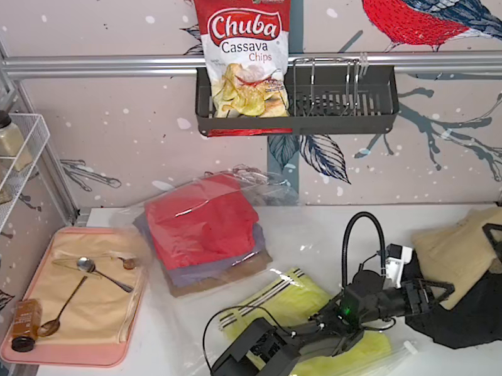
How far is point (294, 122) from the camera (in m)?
0.925
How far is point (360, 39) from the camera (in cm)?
95.1
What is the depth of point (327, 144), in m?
1.160
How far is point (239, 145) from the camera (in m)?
1.156
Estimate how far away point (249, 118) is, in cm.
89.3
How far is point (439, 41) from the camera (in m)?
0.951
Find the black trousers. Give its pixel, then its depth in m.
(494, 310), 0.956 m
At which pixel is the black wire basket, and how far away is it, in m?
(328, 96), 1.094 m
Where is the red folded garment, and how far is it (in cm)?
(207, 220), 107.6 cm
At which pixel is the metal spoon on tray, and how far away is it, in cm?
(90, 267), 109.5 cm
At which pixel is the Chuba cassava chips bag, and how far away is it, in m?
(246, 51), 0.838 m
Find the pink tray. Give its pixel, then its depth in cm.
(82, 307), 103.3 cm
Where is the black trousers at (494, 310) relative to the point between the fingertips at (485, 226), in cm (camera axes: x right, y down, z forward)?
4.8, 17.2, 6.4
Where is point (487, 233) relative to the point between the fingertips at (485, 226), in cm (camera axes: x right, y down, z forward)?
-0.7, 1.3, -2.1
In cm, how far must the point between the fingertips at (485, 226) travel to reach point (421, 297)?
19.1
